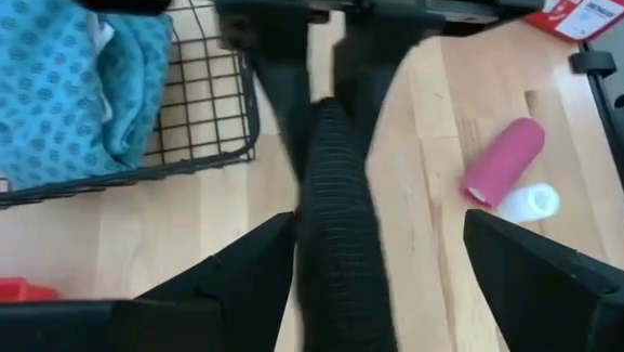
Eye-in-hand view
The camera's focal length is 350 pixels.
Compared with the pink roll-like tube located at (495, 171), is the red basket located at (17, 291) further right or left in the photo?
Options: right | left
left
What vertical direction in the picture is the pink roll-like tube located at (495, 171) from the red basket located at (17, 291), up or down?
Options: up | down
up
